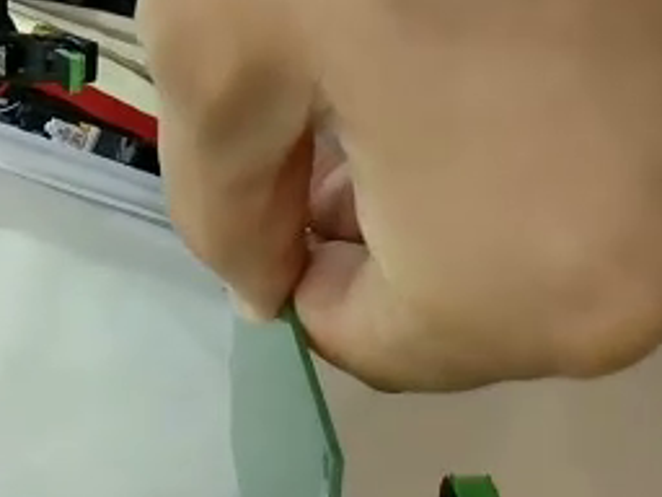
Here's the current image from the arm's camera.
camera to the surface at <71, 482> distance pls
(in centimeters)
201.0cm

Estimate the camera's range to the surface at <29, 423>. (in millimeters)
1920mm

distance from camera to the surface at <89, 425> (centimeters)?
195.7cm

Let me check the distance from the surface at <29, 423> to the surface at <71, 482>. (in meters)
0.190m

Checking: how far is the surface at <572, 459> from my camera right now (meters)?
0.443m

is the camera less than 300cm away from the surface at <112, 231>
Yes

